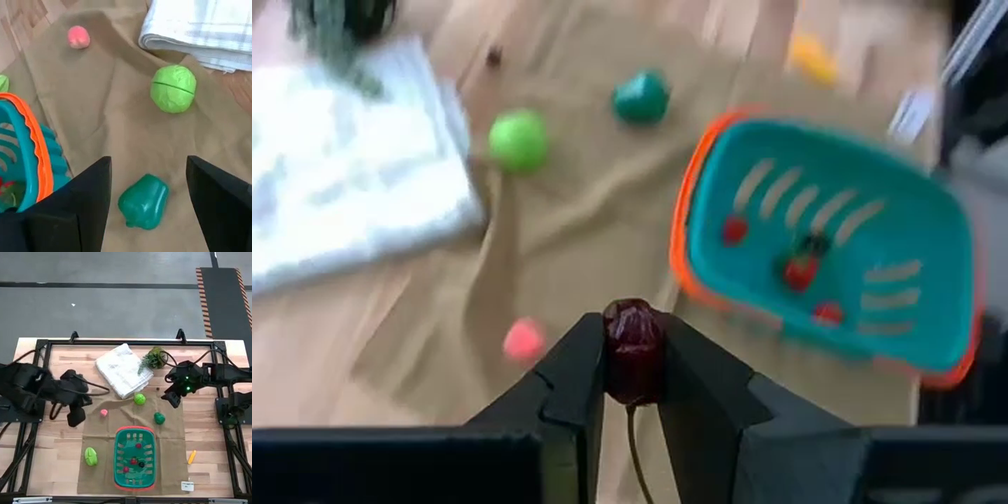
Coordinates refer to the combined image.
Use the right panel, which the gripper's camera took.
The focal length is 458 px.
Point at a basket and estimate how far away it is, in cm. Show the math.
Pixel: (929, 232)
Endpoints: (681, 187), (975, 290)
Size in the image = sqrt((975 - 681)^2 + (290 - 187)^2) = 312 px
True size ≈ 23.6 cm
Distance = focal length * true size / size in the image = 458 * 23.6 / 312 = 34.6 cm
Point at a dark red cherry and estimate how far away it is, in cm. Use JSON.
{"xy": [633, 342], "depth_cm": 9.3}
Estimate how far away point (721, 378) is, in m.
0.072
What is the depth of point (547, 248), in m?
0.402
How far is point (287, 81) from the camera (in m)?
0.400
